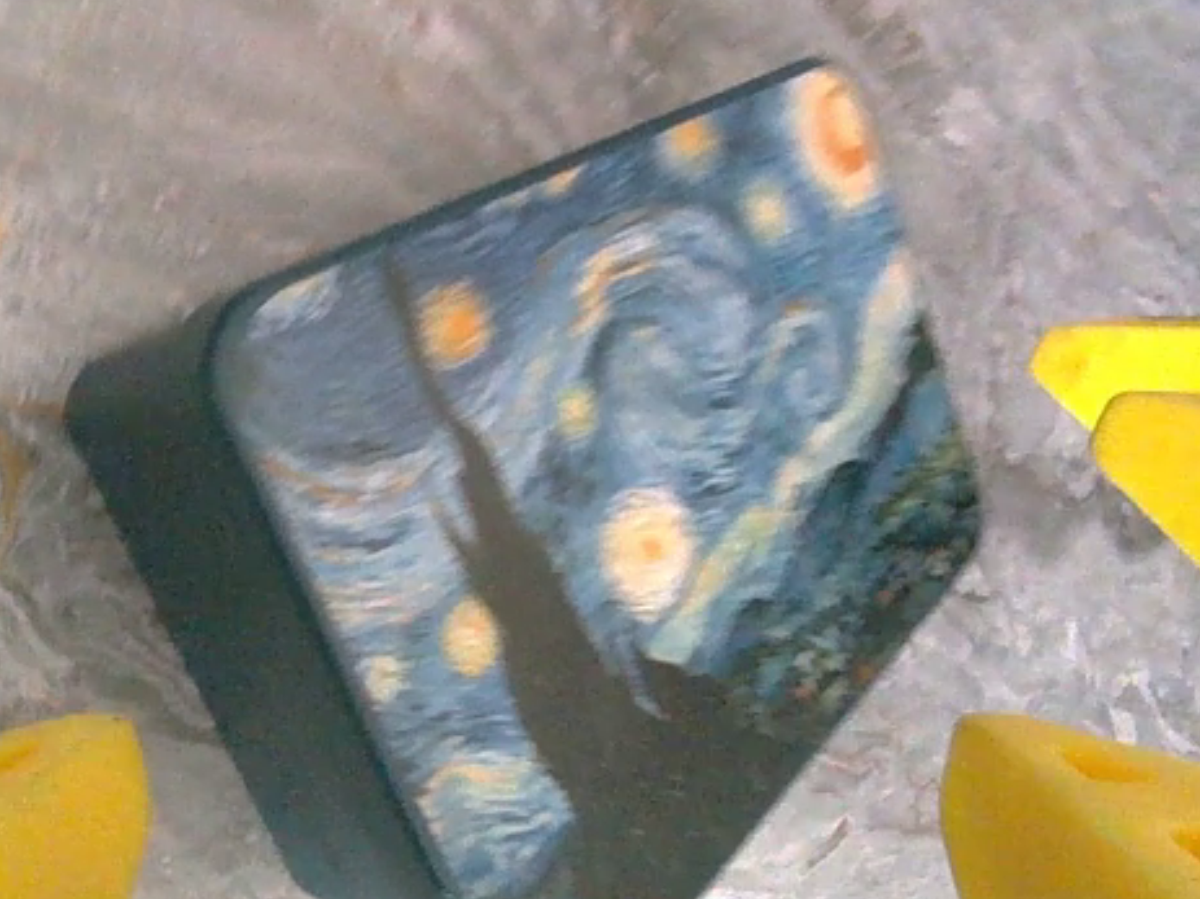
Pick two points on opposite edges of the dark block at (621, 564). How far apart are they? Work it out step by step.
True size: about 17.9 cm
Edge pixels: (223, 730), (954, 427)
Size in pixels = sqrt((954 - 223)^2 + (730 - 427)^2) = 791 px
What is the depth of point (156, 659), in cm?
19.6
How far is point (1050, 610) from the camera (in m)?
0.438
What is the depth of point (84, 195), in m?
0.196
